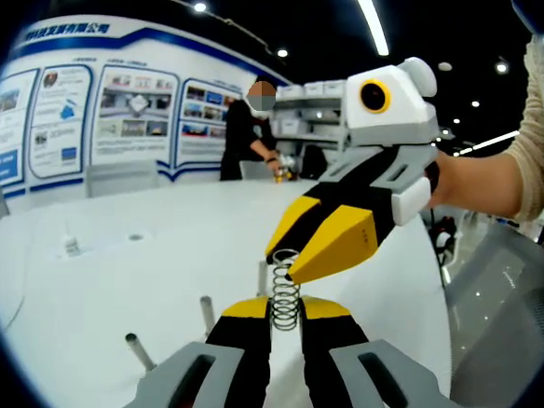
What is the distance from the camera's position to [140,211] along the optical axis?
1.796 ft

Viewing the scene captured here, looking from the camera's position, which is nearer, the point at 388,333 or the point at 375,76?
the point at 375,76

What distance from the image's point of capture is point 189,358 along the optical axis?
0.049 m

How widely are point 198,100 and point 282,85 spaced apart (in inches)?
72.19

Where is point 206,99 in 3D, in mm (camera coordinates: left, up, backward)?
(842, 1315, -2145)

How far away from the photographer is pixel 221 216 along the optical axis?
1.932 ft

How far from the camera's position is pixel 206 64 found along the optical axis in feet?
6.457

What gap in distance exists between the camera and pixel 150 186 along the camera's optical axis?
91.3 cm

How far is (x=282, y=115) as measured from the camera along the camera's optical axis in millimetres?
2935

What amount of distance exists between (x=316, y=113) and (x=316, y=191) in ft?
10.493

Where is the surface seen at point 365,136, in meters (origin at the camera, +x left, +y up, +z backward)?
(-0.078, 0.057, -0.147)

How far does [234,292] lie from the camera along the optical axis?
10.24 inches

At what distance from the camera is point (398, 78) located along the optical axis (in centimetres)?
9.8

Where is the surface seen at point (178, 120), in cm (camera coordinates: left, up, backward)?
(108.8, 95.5, -195.2)

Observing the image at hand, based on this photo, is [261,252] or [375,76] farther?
[261,252]

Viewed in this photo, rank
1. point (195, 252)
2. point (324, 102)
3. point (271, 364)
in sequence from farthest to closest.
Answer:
point (324, 102) > point (195, 252) > point (271, 364)

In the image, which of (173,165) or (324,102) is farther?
(324,102)

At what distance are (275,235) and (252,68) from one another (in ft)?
10.738

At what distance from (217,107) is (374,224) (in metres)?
2.681

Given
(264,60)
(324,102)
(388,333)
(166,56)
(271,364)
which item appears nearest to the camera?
(271,364)

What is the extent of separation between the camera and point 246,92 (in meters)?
2.613

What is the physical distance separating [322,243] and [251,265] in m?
0.275

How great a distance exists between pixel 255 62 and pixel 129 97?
2040 millimetres
